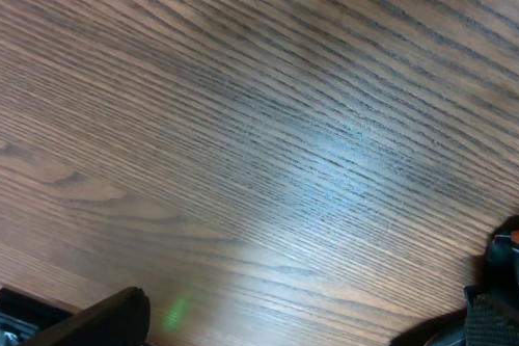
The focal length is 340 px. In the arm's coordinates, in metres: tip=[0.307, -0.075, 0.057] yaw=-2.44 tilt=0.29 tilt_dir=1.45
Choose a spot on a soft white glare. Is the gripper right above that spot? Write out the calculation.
Soft white glare: pixel (330, 156)
Going straight down, the gripper lands at: (342, 176)
Error right in the image ~ -0.005 m
Error up in the image ~ 0.010 m
Image right, in the arm's axes = (cos(yaw), sin(yaw)) = (cos(-2.44), sin(-2.44)) = (-0.764, -0.645)
Image up, in the arm's axes = (-sin(yaw), cos(yaw)) = (0.645, -0.764)
Move = error right * image right + error up * image up = -0.005 * (-0.764, -0.645) + 0.010 * (0.645, -0.764) = (0.010, -0.004) m
Goal = tip + move = (0.307, -0.075) + (0.010, -0.004) = (0.317, -0.079) m
Length of the move = sqrt(0.010**2 + (-0.004)**2) = 0.011 m
Lined up (within 0.02 m)? 0.011 < 0.02, so yes
